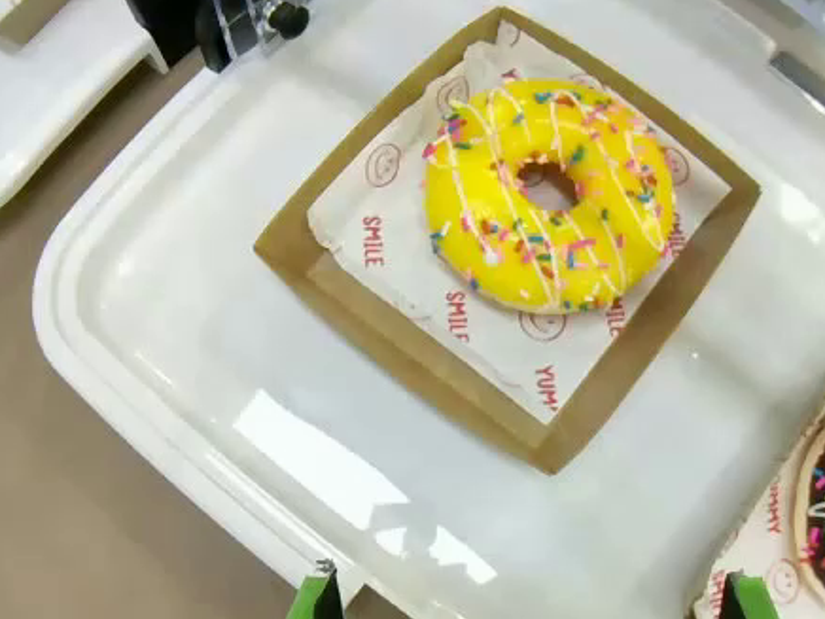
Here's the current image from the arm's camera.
<question>Which has the narrower real-world width, the brown cardboard box at pixel (398, 345) or the yellow donut?</question>
<answer>The yellow donut.</answer>
<question>To reach the yellow donut, does the brown cardboard box at pixel (398, 345) need to go left or right, judging by the image?</question>
<answer>Right.</answer>
